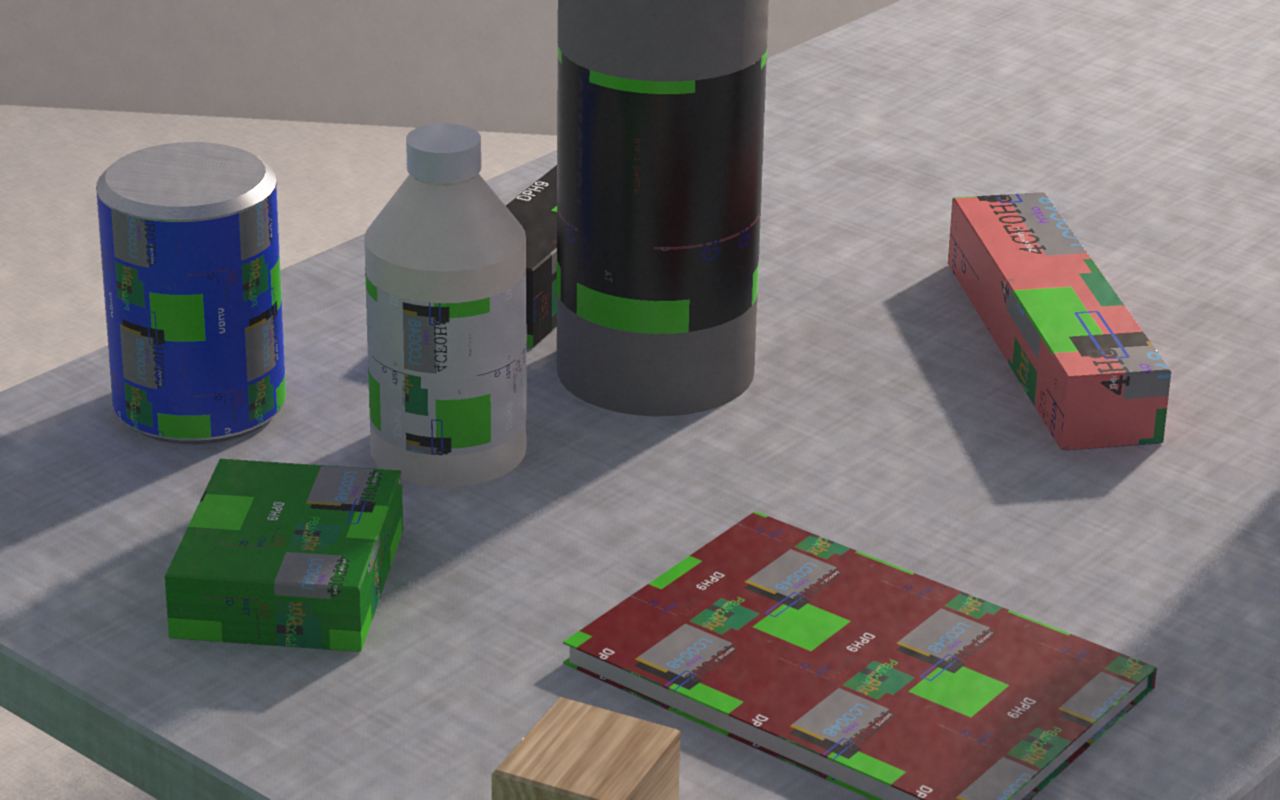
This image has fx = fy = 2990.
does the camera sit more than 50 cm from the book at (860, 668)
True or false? true
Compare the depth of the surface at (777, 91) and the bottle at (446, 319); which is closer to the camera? bottle at (446, 319)
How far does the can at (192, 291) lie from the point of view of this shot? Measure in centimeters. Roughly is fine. 122
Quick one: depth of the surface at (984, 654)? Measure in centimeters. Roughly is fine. 111
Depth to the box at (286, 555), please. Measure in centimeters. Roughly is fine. 113
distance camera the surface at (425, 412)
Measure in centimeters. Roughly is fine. 122
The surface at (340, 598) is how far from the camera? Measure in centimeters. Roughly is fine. 111
